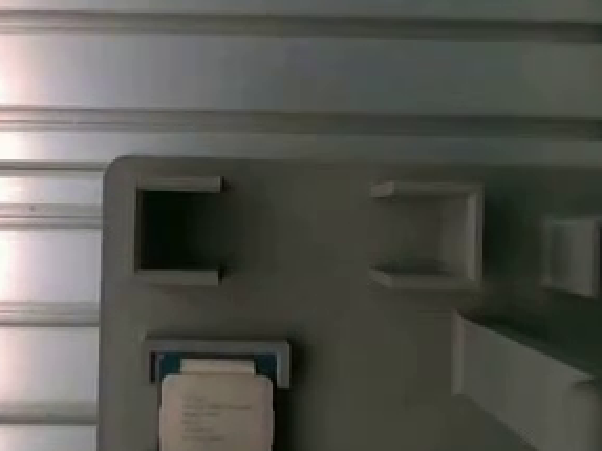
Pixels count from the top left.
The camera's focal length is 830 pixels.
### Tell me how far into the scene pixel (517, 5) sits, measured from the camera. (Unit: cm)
That's 34 centimeters.

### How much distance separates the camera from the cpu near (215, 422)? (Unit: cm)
I'd estimate 32 centimeters.

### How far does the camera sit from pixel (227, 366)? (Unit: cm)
Its depth is about 32 centimeters.

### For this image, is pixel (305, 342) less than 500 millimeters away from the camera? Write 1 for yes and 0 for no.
1

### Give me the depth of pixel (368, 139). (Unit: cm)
Somewhere near 34 centimeters.

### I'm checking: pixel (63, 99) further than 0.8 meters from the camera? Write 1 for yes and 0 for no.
0

